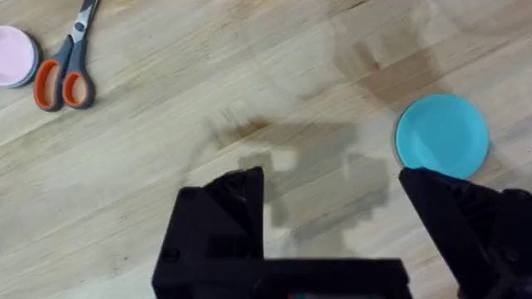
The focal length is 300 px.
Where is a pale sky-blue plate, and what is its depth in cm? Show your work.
Pixel: (442, 136)
Endpoints: (397, 123), (488, 143)
Size in the image = √((488 − 397)² + (143 − 123)²) = 93 px
Actual size ≈ 11.6 cm
Depth = focal length × actual size / size in the image = 300 × 11.6 / 93 = 37.4 cm
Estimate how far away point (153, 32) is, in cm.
40.9
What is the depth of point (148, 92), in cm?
40.8
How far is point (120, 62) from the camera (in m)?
0.410
